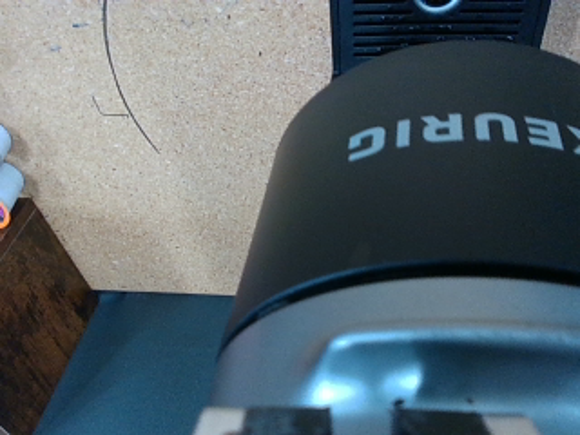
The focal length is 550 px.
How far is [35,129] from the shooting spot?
0.461 meters

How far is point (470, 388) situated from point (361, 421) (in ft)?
0.054

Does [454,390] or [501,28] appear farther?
[501,28]

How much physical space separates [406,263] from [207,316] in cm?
49.2

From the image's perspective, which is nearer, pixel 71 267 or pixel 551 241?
pixel 551 241

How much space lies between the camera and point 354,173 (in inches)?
4.88

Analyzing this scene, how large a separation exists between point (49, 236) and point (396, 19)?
0.401 meters

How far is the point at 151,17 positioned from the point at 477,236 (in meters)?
0.331

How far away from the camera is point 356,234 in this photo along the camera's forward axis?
10.9 cm

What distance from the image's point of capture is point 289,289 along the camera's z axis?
11.1 cm

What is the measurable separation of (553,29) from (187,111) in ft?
0.840

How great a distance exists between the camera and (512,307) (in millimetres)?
87

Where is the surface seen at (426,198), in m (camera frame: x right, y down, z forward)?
(0.025, -0.004, 0.110)

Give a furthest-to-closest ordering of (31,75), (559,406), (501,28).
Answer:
(31,75) > (501,28) > (559,406)

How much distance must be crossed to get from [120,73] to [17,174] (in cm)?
16.2

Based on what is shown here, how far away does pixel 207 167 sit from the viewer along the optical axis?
0.462 meters

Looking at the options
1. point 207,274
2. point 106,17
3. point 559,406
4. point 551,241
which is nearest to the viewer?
point 559,406

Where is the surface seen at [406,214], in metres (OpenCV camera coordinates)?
(0.021, 0.000, 0.108)

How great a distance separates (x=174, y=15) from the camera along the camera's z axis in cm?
36.8

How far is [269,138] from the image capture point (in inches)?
16.97

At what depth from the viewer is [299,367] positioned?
9.2 centimetres

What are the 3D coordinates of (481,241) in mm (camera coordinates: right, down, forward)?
(32, 5, 99)

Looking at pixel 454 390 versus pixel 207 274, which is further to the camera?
pixel 207 274
